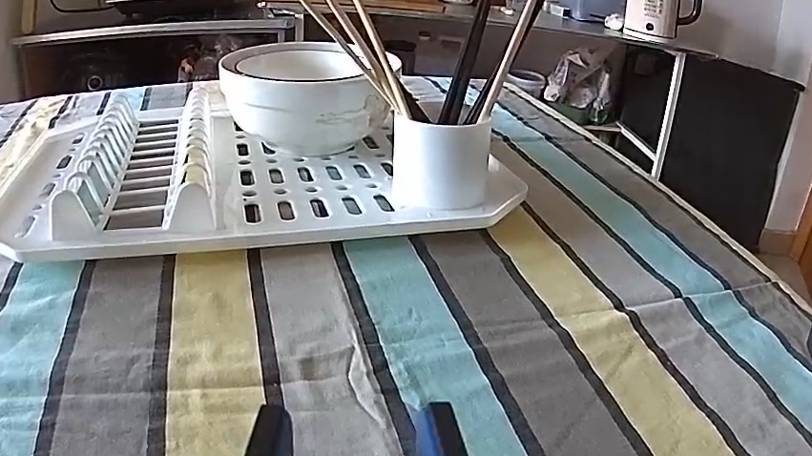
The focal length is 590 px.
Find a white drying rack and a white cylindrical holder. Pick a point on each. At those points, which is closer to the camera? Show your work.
White drying rack: at (118, 184), depth ≈ 42.5 cm
White cylindrical holder: at (436, 162), depth ≈ 37.9 cm
Compare the depths: 37.9 < 42.5
Closer to the camera: white cylindrical holder
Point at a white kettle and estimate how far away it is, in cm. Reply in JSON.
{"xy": [654, 3], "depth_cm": 123.8}
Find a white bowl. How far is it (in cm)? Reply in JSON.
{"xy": [299, 93], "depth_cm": 42.1}
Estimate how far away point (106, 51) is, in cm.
142.2
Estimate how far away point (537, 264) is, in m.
0.363
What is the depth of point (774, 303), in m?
0.332
